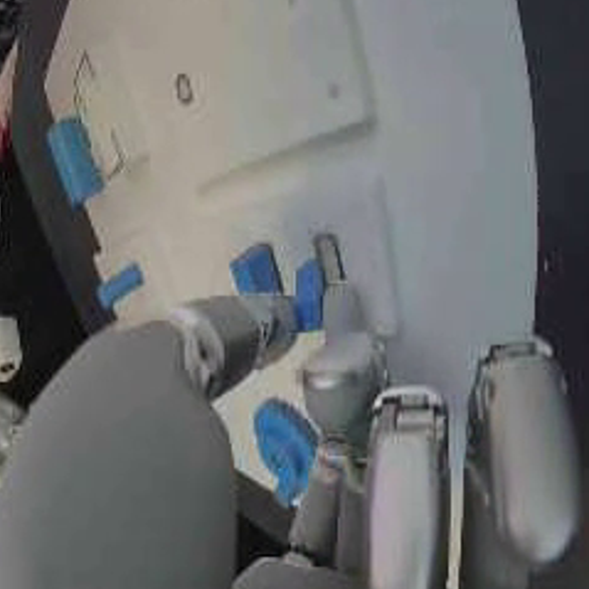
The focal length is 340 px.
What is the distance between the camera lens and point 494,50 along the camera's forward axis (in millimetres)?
79

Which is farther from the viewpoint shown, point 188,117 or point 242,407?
point 242,407

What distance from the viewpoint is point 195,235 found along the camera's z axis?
0.195 meters

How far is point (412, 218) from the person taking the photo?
0.372 feet

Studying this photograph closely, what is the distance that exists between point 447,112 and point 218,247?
0.130 metres

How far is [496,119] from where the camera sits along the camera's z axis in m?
0.085

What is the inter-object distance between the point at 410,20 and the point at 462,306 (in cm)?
7.8

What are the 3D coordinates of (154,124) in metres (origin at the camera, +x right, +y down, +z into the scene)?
(-0.079, -0.081, 0.177)

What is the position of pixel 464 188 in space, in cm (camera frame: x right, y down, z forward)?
(5.4, -2.8, 9.9)

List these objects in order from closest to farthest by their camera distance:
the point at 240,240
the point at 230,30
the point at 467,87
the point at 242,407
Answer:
the point at 467,87 → the point at 230,30 → the point at 240,240 → the point at 242,407

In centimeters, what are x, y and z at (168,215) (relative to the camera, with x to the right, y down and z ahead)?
(-8.1, -4.3, 20.8)

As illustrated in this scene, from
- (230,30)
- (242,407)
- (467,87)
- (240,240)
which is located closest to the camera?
(467,87)

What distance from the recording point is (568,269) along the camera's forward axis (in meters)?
0.085

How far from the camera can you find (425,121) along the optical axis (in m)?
0.099

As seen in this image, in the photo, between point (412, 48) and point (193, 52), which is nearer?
point (412, 48)

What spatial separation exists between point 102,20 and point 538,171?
23.5 cm

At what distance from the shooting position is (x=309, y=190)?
133 mm

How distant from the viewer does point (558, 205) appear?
8.2 centimetres

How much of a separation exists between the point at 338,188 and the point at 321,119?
0.85 inches

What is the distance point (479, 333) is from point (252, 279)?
0.094 meters

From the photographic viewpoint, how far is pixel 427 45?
0.090 meters

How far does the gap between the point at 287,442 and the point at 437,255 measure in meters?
0.139

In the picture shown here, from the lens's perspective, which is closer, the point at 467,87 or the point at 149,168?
the point at 467,87
